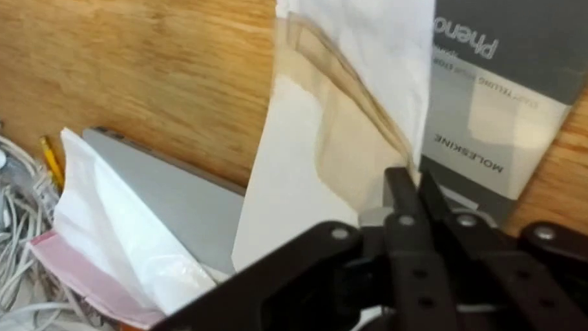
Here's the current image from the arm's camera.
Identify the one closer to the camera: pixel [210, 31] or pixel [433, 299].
Pixel [433, 299]
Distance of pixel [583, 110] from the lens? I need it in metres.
0.198 m
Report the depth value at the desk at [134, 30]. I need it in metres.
0.340 m
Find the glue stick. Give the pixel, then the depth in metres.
Not in this picture
